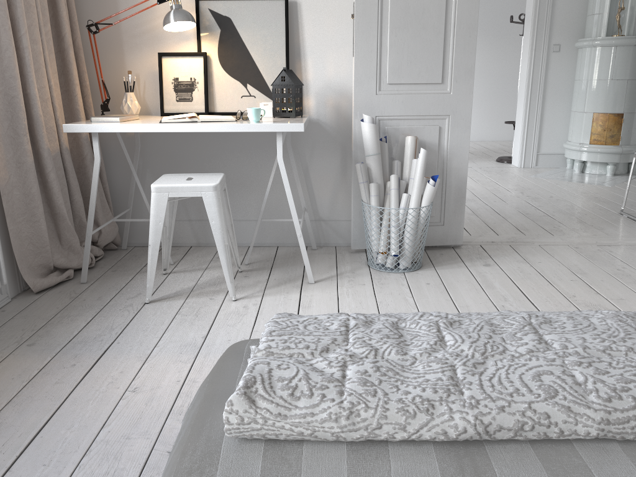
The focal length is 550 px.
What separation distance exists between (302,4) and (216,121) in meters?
0.89

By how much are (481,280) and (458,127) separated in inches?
34.7

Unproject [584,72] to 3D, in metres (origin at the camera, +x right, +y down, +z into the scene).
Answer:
(2.68, -1.65, 5.55)

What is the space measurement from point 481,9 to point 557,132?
3203mm

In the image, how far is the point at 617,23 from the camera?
211 inches

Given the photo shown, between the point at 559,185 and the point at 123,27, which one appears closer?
the point at 123,27

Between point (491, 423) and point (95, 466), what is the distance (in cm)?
118

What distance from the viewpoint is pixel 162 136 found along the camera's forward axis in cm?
316

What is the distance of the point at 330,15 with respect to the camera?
2.97 metres

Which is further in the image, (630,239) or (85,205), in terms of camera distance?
(630,239)

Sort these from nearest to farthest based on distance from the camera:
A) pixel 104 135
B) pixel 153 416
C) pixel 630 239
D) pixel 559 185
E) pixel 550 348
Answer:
pixel 550 348 → pixel 153 416 → pixel 104 135 → pixel 630 239 → pixel 559 185

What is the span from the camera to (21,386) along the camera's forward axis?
5.93 feet

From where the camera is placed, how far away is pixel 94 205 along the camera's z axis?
2.62 meters

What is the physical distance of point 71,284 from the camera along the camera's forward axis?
2.71 metres

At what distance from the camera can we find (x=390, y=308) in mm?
2410

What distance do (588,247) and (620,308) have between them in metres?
0.95

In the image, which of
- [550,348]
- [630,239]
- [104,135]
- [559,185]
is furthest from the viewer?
[559,185]

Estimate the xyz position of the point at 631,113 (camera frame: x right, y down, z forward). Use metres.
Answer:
(3.08, -1.21, 5.41)

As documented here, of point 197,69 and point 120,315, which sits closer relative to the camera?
point 120,315

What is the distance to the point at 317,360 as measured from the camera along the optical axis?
2.47 feet

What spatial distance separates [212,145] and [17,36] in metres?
1.10

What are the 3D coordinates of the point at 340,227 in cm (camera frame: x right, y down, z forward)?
(13, -5, 329)

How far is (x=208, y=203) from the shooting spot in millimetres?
2418
